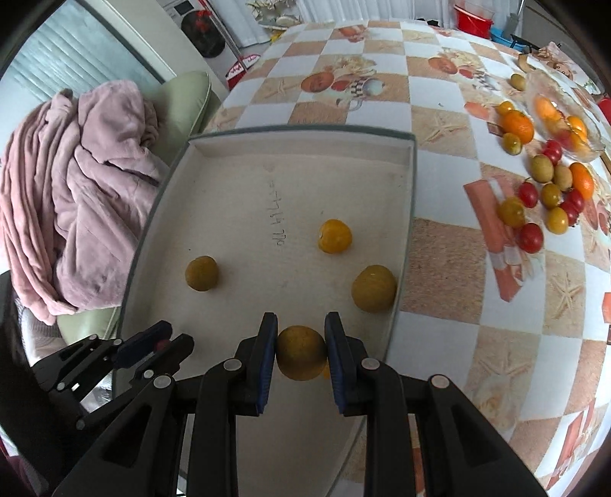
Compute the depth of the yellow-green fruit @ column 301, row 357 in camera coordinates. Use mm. About 103 mm from the camera.
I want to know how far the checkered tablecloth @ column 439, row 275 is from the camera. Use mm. Close to 135 mm.
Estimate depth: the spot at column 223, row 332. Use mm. It's 164 mm away.
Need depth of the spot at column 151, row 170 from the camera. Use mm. The spot at column 151, row 170 sits about 411 mm away.
